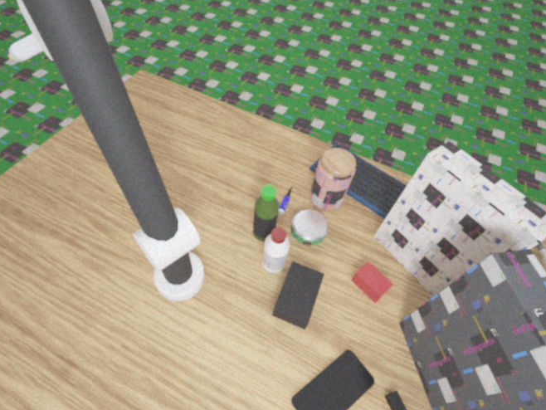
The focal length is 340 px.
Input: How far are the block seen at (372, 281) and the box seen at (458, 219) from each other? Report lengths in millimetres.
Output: approximately 209 millimeters
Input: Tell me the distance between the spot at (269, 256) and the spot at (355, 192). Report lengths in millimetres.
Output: approximately 320 millimeters
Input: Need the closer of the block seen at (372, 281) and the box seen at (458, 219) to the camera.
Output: the box
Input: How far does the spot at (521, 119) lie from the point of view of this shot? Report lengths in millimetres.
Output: approximately 2227 millimeters
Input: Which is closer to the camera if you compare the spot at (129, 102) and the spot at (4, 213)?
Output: the spot at (129, 102)
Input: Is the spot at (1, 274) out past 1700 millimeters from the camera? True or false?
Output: false
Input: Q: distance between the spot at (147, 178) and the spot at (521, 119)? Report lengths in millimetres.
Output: approximately 2548 millimeters
